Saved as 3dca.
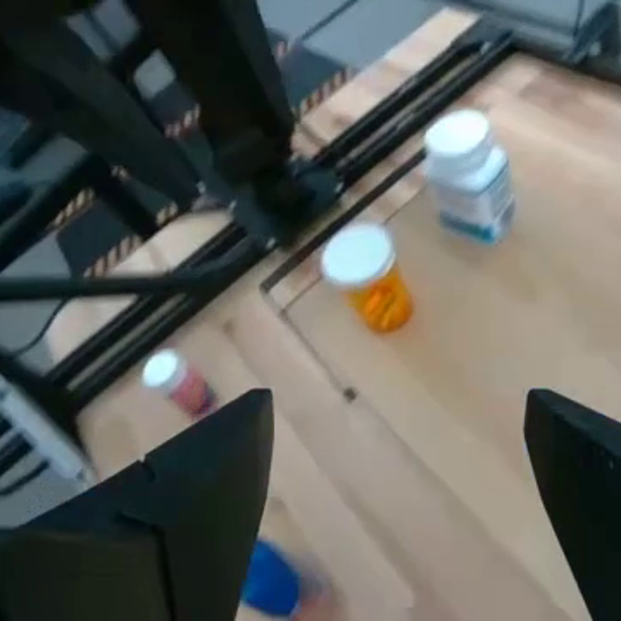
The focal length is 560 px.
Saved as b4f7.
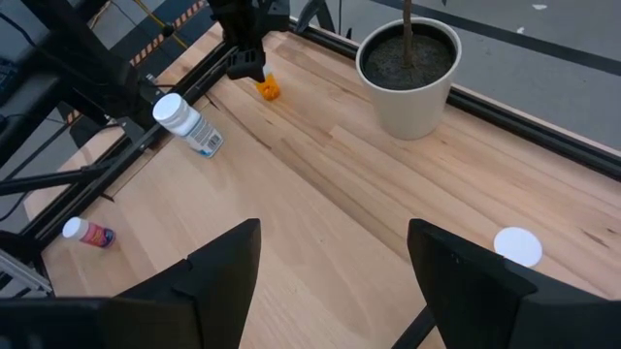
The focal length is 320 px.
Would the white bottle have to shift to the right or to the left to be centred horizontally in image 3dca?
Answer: left
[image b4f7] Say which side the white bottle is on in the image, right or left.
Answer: left
